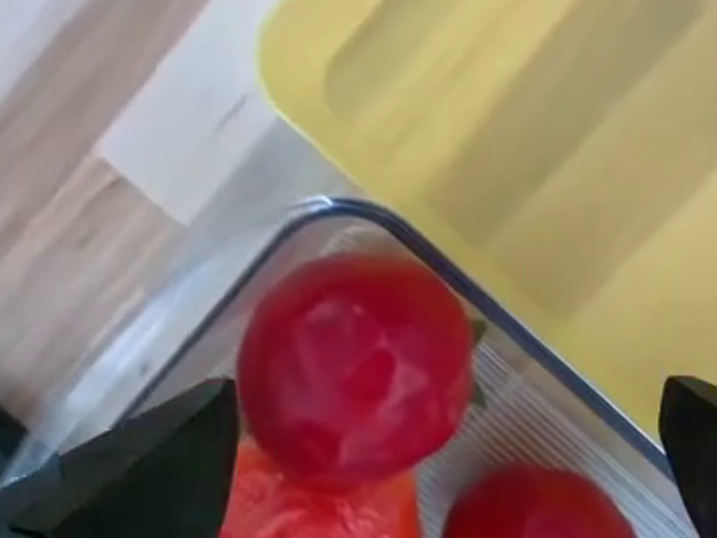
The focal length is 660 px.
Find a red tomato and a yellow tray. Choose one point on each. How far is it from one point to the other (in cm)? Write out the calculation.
Red tomato: pixel (354, 374), depth ≈ 16.7 cm
Yellow tray: pixel (689, 116), depth ≈ 23.4 cm
Difference across the image ≈ 14.4 cm
Depth difference = 23.4 - 16.7 = 6.7 cm
Straight-line distance = √(difference across the image² + depth difference²) = √(14.4² + 6.7²) = 15.9 cm
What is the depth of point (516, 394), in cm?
25.4
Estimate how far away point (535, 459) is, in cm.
25.9
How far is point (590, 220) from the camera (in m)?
0.24
